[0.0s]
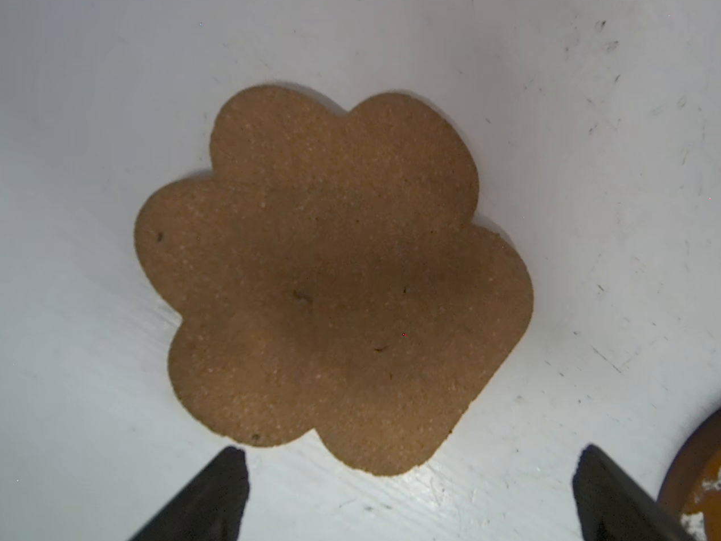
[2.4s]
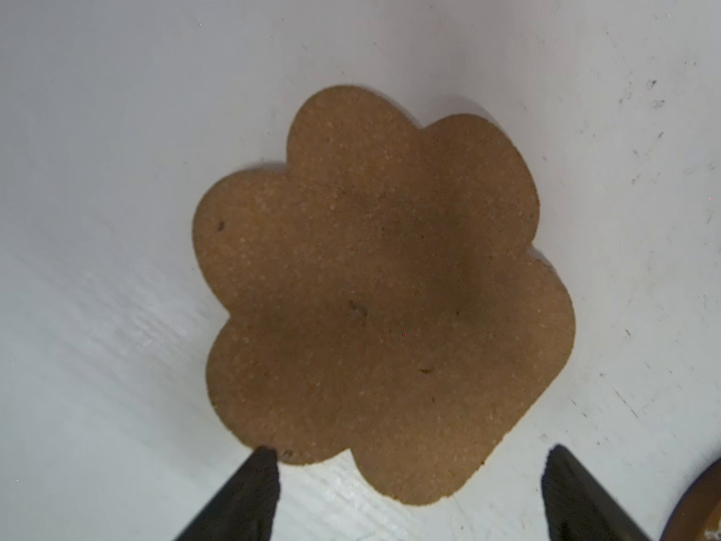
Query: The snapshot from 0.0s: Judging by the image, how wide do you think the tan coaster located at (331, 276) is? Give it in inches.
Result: 4.5
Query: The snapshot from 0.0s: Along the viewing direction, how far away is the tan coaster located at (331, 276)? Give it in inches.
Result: 4.9
